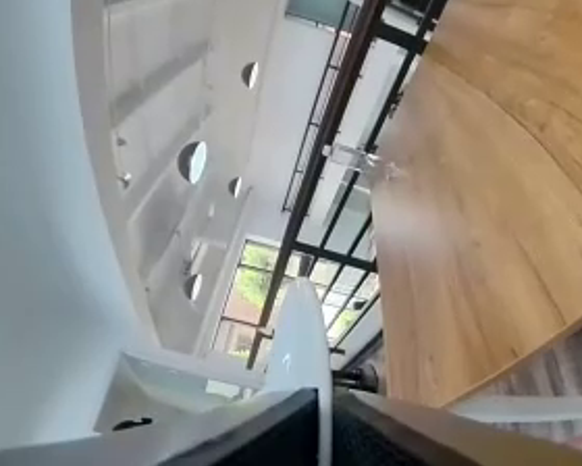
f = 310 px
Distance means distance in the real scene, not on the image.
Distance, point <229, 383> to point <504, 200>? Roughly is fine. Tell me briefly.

About 3.3 m, straight-line.

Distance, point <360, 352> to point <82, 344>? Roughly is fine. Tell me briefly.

About 2.7 m, straight-line.

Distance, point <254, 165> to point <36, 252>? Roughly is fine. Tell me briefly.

About 5.0 m, straight-line.

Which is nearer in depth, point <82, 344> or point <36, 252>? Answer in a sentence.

Point <36, 252> is closest.

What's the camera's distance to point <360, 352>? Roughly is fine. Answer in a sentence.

The camera is 2.5 m from point <360, 352>.

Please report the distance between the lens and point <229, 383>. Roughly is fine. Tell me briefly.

Somewhere near 3.1 m.

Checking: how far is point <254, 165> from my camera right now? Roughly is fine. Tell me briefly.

Close to 6.6 m.

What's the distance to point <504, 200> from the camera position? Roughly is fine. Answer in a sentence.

The depth is 0.4 m.

